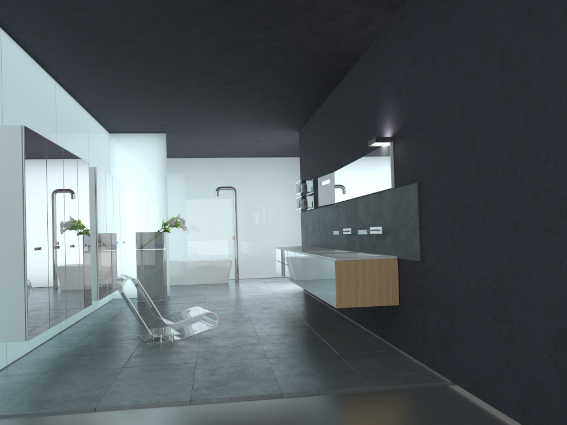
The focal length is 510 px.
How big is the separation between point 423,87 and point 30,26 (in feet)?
14.3

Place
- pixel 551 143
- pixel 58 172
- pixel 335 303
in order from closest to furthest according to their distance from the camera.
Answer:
pixel 551 143
pixel 335 303
pixel 58 172

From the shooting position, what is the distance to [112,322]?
838 cm

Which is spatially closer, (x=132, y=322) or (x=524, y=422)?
(x=524, y=422)

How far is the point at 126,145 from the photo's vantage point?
11751 millimetres

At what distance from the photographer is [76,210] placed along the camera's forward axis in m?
7.21

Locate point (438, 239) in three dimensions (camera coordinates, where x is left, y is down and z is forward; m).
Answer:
(-1.45, 0.25, 4.77)

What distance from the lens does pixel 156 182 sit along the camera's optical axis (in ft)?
38.7

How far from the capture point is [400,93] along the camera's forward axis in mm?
5656

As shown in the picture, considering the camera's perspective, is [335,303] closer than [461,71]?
No

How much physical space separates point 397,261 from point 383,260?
0.17 meters

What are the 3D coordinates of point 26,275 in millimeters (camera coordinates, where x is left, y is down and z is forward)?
(2633, 644, 5238)

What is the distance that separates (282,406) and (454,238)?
204 centimetres

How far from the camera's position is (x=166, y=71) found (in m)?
7.48

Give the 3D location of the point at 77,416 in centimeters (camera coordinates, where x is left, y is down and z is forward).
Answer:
(163, 162, 404)

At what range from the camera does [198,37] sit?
20.5 feet

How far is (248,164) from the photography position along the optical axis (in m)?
16.0

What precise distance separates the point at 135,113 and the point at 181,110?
3.11 ft

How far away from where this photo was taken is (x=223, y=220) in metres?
15.8

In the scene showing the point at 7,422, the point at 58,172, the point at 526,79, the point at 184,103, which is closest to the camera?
the point at 526,79

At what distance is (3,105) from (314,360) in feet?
14.7

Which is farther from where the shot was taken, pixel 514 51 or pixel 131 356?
pixel 131 356

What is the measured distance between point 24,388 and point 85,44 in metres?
4.06
